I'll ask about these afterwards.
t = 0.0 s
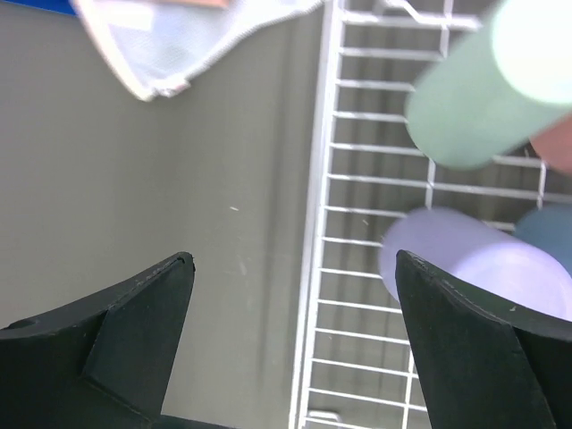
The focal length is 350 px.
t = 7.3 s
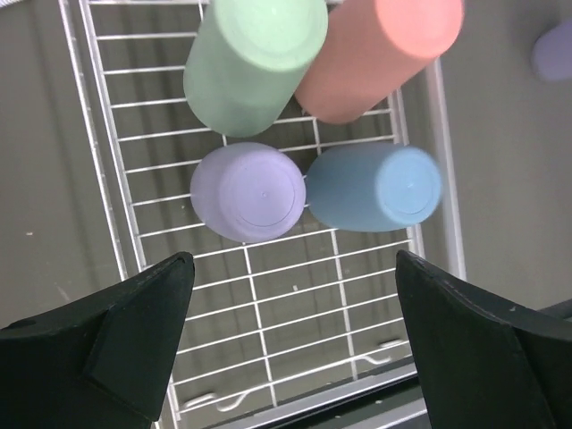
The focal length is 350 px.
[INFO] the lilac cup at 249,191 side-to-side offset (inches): 1.0 to the left
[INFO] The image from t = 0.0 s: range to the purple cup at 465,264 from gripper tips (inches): 3.2
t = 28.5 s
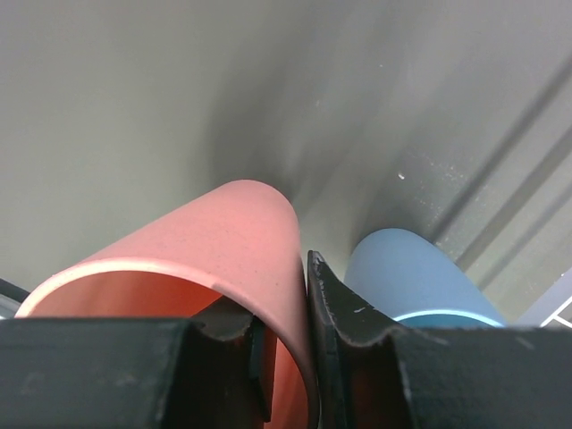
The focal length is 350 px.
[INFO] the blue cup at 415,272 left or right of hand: right
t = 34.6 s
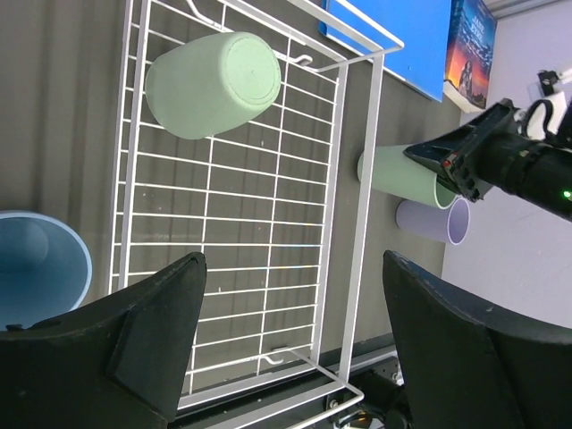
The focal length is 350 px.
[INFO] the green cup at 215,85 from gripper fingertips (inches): 5.8
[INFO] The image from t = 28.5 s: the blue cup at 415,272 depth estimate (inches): 6.0
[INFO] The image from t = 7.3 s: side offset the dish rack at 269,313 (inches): 0.9 to the left
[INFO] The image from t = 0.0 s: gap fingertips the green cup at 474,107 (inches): 5.1
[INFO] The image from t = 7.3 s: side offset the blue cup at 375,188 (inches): 2.1 to the right
